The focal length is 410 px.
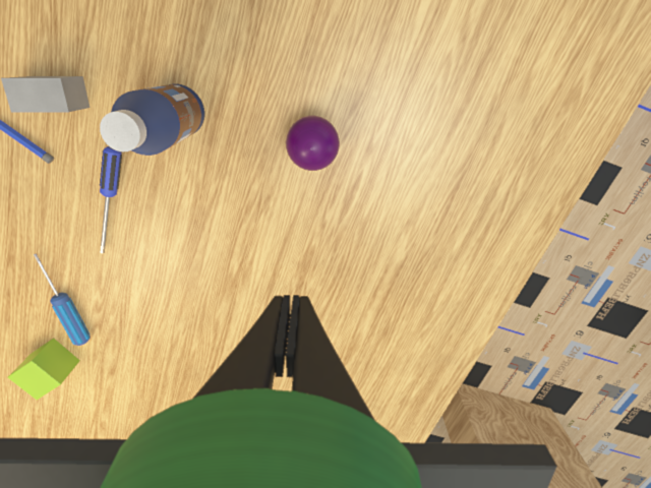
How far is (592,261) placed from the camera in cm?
119.9

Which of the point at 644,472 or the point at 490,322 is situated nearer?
the point at 490,322

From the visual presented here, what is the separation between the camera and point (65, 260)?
0.518 m

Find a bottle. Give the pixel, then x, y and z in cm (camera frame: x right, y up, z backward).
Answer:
[153, 119], at (-14.1, 10.2, -33.4)

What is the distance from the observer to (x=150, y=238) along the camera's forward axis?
1.658ft

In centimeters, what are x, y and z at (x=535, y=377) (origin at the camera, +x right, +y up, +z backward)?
(70.8, -45.1, -137.9)

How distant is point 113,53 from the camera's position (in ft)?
1.378

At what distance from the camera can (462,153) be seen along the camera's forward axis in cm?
46.3

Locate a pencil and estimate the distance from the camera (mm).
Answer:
[25, 142], 448 mm

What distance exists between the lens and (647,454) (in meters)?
1.535

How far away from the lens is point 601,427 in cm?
147.5

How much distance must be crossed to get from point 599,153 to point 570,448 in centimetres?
118.6

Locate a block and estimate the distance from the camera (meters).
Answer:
(46, 94), 0.398 meters

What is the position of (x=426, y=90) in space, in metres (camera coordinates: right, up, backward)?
(0.108, 0.163, -0.436)

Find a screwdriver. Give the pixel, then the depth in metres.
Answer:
[109,184], 0.459 metres

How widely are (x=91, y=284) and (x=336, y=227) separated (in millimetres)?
328

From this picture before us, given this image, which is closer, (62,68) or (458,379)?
(62,68)

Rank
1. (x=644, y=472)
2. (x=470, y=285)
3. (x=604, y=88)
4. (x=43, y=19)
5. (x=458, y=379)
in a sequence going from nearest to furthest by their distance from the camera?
(x=43, y=19) < (x=604, y=88) < (x=470, y=285) < (x=458, y=379) < (x=644, y=472)

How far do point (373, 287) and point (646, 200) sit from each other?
3.349ft

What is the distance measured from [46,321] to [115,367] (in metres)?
0.111

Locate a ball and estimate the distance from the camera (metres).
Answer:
(312,142), 0.402 metres

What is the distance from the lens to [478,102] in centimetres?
44.1
